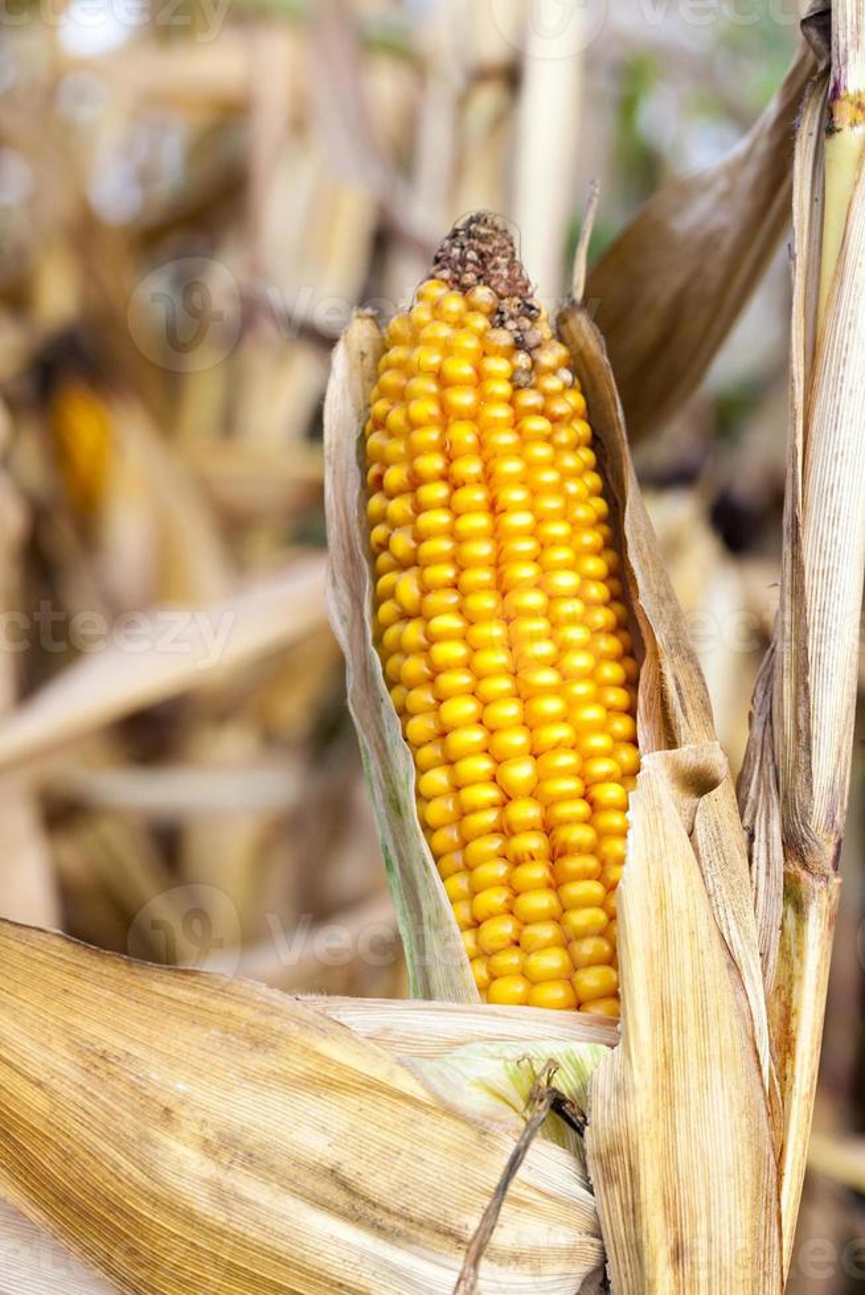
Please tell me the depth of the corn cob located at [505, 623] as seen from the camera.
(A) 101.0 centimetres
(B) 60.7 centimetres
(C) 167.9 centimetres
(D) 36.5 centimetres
D
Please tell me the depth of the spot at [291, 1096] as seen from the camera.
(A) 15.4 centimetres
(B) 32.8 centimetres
B
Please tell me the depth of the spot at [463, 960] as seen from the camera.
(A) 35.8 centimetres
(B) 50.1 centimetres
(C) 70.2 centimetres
A
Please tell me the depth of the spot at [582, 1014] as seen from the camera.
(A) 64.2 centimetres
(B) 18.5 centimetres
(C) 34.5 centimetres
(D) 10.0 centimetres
C
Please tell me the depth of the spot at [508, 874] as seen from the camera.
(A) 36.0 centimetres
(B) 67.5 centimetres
A
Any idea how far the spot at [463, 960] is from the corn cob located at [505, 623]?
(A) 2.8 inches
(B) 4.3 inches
A
